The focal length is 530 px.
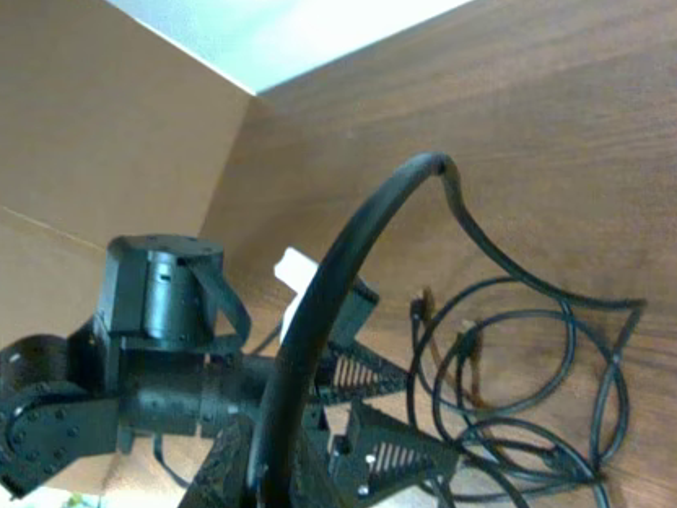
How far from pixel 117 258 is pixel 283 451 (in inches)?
9.92

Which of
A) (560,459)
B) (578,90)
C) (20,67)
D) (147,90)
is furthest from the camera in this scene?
(147,90)

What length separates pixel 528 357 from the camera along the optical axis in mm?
443

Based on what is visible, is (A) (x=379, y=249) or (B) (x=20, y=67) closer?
(A) (x=379, y=249)

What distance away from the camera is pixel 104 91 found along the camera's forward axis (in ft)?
2.870

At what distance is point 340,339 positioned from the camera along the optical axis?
33.6 cm

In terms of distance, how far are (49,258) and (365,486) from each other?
728 mm

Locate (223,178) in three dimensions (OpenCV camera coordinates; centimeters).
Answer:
(-22.7, -14.8, 101.6)

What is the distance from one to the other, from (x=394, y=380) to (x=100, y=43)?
790 mm

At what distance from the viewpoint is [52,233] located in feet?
2.718

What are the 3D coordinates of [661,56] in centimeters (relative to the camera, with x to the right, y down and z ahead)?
(26.1, -16.2, 46.4)

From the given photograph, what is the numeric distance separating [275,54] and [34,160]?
442 millimetres

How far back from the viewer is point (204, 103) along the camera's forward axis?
0.992m

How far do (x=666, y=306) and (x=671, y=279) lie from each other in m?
0.020

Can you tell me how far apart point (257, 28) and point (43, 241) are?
498 millimetres

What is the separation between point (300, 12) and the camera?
0.778 metres

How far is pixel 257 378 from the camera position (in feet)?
1.070

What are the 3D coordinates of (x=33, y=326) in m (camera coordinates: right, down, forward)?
(-0.503, 0.120, 0.814)

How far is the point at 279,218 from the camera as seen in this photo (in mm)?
805

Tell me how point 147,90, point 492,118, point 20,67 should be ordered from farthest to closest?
1. point 147,90
2. point 20,67
3. point 492,118

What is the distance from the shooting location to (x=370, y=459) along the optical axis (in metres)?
0.305

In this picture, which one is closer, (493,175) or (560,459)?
(560,459)

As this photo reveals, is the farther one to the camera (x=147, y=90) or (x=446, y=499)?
(x=147, y=90)
